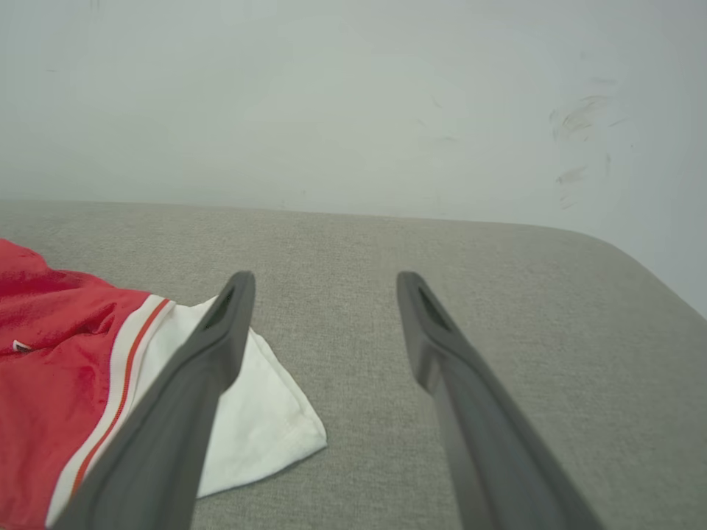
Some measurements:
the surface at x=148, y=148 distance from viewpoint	0.593 metres
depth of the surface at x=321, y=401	0.219 metres
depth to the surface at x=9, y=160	0.604 metres
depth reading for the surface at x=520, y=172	0.605 metres
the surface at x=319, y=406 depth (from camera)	0.216 metres
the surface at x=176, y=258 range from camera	0.335 metres
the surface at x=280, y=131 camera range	0.577 metres
